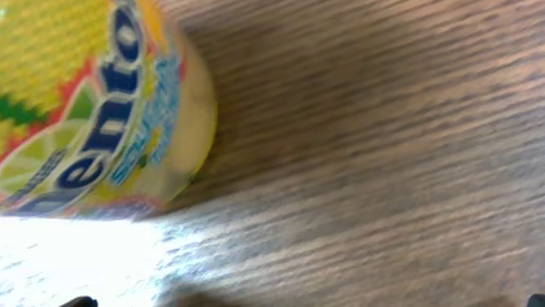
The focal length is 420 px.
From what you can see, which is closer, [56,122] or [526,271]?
[56,122]

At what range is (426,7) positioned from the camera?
11.4 centimetres

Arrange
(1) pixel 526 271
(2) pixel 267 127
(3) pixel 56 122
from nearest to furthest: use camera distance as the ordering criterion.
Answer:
(3) pixel 56 122, (1) pixel 526 271, (2) pixel 267 127

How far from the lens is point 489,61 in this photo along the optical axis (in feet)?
0.351

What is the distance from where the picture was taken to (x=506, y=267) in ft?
0.317

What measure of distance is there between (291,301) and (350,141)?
4.4cm

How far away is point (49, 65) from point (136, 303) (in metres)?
0.075

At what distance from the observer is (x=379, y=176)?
0.354 feet

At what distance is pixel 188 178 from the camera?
0.381 feet

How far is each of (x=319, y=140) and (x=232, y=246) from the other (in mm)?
37

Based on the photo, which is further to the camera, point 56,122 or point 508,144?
point 508,144

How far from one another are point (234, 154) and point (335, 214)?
32mm

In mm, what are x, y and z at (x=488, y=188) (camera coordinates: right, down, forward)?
(55, 9, 101)

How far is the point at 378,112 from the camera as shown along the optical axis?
0.111 metres

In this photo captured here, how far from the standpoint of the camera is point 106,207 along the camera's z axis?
9.7 centimetres

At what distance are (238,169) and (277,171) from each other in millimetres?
11

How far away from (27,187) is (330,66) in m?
0.077

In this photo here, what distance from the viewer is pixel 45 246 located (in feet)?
0.411

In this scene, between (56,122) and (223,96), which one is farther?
(223,96)

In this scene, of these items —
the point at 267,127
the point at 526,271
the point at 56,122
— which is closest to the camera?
the point at 56,122

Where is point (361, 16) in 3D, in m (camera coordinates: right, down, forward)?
(0.025, -0.039, 0.118)

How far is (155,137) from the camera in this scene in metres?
0.093

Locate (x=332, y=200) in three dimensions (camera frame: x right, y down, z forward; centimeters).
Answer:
(1.6, 1.2, 10.9)
